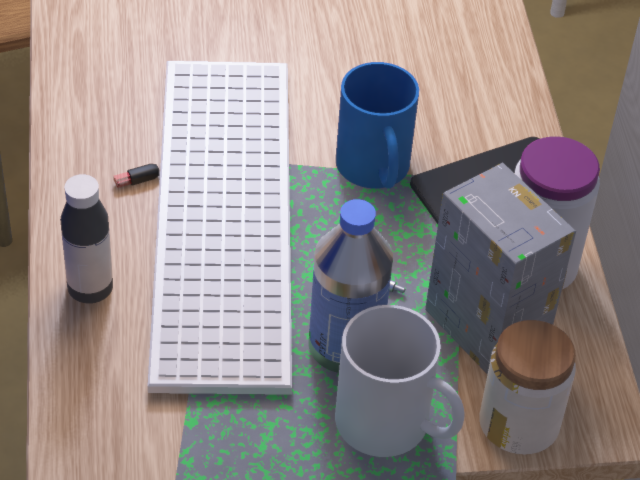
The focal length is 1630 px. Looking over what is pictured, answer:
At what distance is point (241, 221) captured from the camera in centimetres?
160.1

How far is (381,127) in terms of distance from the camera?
1596mm

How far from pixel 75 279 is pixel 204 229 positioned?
14.3 cm

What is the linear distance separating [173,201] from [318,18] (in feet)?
1.112

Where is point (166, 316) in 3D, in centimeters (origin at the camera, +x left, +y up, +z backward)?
(14.2, -7.1, -151.5)

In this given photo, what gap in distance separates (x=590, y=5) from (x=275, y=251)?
6.111ft

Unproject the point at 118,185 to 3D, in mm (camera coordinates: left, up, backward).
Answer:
(202, 55, -1639)

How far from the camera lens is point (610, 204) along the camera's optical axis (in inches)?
99.26

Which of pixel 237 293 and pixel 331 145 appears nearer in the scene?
pixel 237 293

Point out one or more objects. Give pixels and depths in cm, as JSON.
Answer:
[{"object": "box", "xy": [495, 260], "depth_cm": 140.9}, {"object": "bottle", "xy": [347, 279], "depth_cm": 140.7}]

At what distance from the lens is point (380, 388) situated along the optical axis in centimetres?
136.9

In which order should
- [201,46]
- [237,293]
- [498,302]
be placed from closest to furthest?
[498,302]
[237,293]
[201,46]

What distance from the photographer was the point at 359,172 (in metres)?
1.648

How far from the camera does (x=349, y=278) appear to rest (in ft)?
4.614

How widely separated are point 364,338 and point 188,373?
16.5 centimetres

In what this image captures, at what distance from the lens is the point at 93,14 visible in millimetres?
1822

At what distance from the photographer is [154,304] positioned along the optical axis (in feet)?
5.011

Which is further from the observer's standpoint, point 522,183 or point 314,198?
point 314,198
